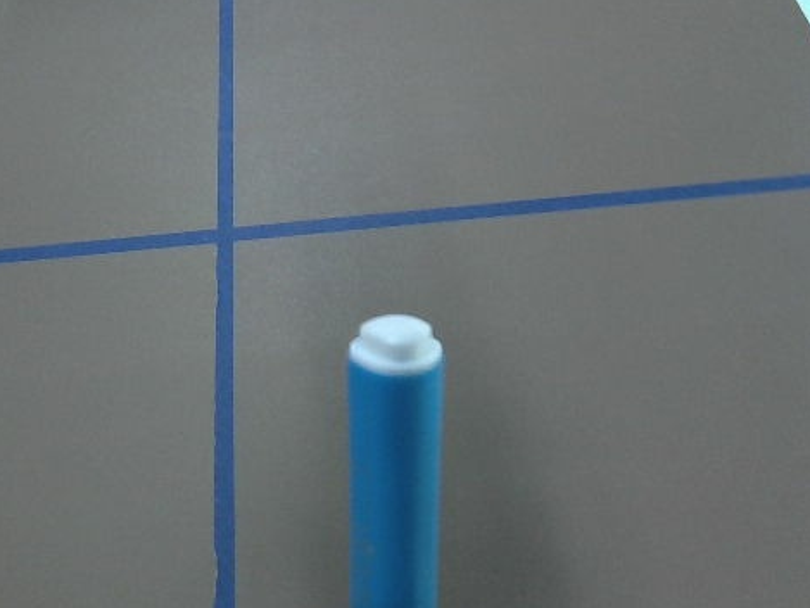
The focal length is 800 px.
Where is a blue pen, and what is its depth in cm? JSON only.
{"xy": [396, 358], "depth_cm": 13.0}
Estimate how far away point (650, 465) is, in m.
0.39
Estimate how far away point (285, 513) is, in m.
0.39
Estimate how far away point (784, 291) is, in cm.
44.1
